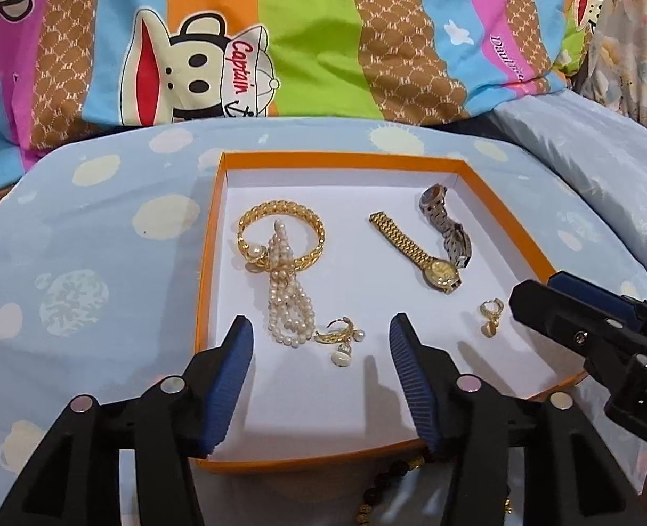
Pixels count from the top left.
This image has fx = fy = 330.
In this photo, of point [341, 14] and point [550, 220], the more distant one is point [341, 14].
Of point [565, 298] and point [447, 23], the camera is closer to point [565, 298].
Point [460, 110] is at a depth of 41.6cm.
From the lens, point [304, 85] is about 40.6cm away.
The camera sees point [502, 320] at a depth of 18.3cm.
